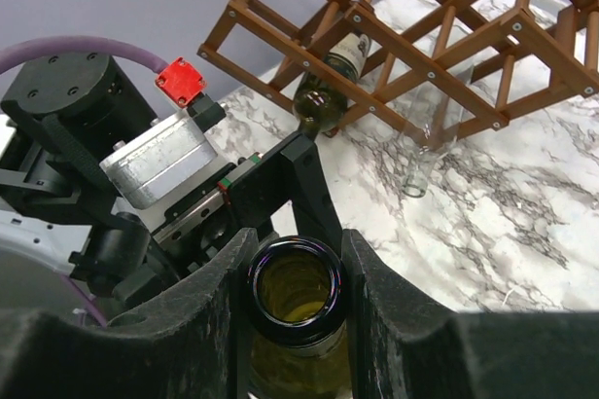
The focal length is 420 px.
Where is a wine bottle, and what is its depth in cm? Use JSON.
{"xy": [297, 297], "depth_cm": 13.0}
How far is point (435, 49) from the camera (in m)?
0.480
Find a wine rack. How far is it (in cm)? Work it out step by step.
Position in the image: (268, 27)
Endpoints: (203, 42), (598, 42)
Apparent size = 598 − 203 = 395 px
Real size ≈ 46.8 cm
Distance from the camera = focal length × real size ÷ apparent size = 420 × 46.8 ÷ 395 = 49.8 cm
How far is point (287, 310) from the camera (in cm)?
12.9
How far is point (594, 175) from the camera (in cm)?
52.8
